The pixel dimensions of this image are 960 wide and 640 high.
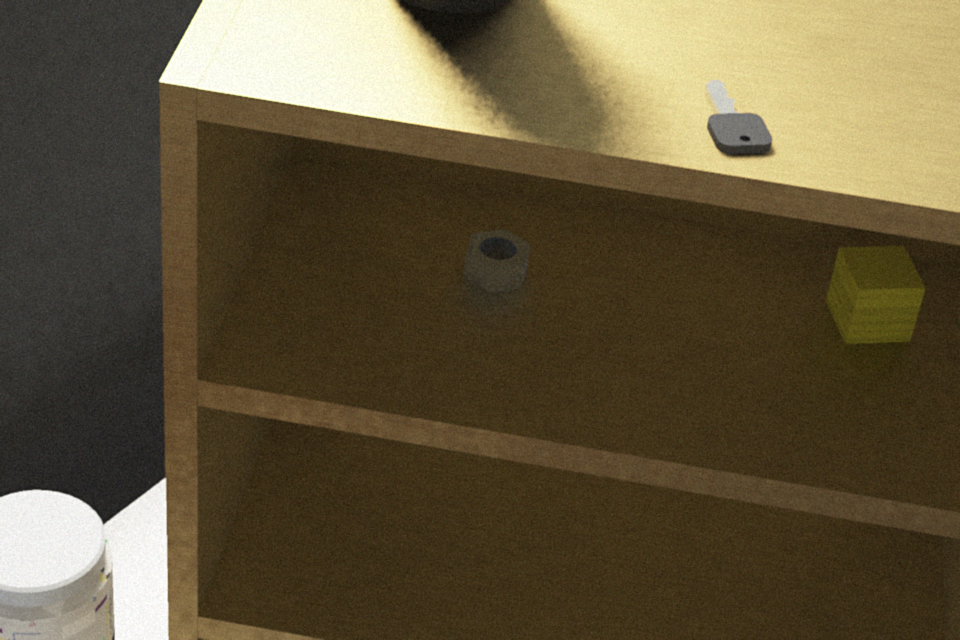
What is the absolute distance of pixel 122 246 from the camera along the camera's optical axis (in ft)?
4.711

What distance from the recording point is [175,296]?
0.801 m

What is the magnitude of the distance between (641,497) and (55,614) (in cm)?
34.0

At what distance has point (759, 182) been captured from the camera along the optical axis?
72.6 centimetres

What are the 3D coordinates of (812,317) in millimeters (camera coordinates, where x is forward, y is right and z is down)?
(893, 145, -1)

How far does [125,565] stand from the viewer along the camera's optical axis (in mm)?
1332

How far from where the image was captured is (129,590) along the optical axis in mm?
1316

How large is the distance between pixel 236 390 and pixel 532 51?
0.182 metres

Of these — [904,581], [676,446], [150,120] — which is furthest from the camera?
[150,120]

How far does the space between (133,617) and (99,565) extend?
0.174 meters

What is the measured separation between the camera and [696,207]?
3.061 ft

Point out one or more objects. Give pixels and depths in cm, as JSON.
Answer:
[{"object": "key", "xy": [735, 125], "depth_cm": 74.4}, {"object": "nut", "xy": [496, 260], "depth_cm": 88.3}]

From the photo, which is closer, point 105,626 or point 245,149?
point 245,149

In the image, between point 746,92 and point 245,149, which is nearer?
point 746,92

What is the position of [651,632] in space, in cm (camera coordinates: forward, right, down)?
(92.9, 7.8, 14.2)

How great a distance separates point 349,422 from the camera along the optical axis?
0.827 m

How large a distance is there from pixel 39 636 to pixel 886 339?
0.508 m

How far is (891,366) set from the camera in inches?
34.31
